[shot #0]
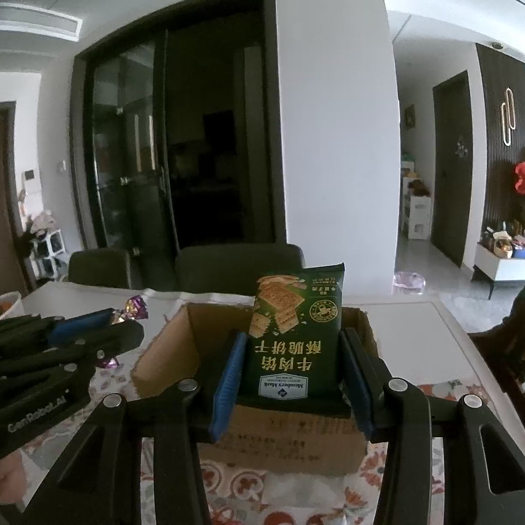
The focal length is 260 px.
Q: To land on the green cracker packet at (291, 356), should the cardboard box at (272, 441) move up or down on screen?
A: up
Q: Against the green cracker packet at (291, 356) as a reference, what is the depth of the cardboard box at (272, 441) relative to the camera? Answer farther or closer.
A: farther
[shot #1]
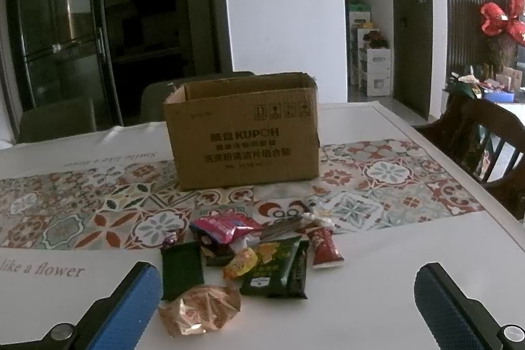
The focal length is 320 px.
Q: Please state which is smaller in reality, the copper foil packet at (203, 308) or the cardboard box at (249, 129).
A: copper foil packet
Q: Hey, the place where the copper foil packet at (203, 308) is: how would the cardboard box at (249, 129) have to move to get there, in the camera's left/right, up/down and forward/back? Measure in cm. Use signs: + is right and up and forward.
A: [-1.9, -18.5, -21.0]
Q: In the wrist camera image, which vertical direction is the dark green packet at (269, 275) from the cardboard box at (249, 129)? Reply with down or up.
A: down
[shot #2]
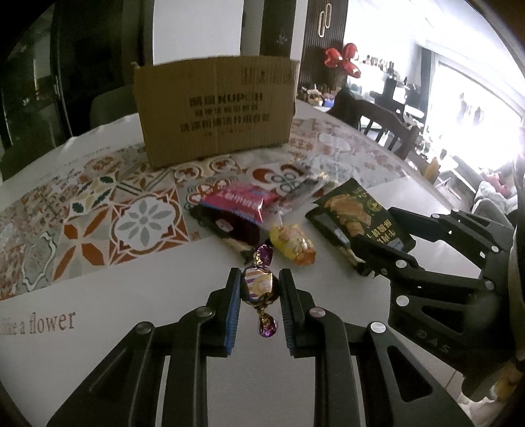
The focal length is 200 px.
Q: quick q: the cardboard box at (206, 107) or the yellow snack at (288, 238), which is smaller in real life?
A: yellow snack
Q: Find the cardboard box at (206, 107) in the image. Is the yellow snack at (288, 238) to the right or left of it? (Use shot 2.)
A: right
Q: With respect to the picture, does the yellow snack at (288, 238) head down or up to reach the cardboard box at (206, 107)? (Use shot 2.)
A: up
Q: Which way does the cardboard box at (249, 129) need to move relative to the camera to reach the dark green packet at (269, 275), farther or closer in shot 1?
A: closer
